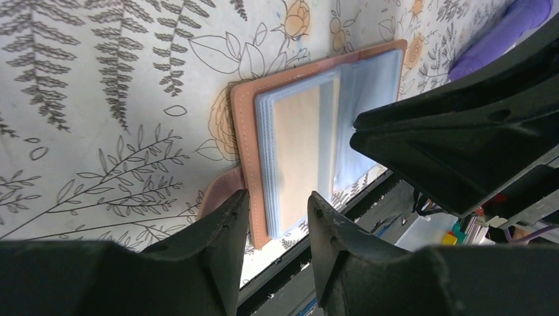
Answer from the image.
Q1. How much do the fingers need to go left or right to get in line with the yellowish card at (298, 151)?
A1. 0.5 inches to the right.

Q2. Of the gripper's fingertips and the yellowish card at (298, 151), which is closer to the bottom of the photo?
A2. The gripper's fingertips.

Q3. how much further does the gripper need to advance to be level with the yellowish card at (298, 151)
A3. 1.1 inches.

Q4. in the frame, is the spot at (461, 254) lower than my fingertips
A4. Yes.

